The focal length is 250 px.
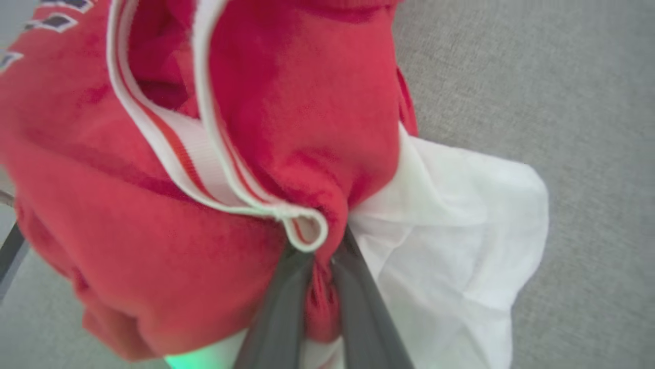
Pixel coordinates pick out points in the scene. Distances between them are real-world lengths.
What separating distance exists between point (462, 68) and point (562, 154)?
0.067 m

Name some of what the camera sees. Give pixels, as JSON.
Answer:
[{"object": "white sleeve", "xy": [461, 230]}, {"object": "garment", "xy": [153, 230]}]

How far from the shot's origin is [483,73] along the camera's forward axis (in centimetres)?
13.4

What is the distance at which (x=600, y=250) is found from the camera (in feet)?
0.365

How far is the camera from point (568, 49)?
141 millimetres

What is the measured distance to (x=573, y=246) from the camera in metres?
0.112

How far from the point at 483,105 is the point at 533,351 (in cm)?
11.5

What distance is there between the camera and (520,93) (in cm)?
13.1

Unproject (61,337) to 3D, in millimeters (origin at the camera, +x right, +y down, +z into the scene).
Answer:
(-125, 76, 109)

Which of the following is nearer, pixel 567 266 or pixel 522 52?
pixel 567 266

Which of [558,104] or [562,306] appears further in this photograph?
[558,104]

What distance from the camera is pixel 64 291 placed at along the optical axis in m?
0.112

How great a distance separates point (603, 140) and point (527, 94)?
4.7 centimetres

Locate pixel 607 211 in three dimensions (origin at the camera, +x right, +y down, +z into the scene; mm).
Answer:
(138, 17, 116)

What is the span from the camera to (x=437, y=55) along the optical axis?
13.6cm

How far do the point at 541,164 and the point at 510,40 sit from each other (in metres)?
0.076

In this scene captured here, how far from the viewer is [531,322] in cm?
10.4
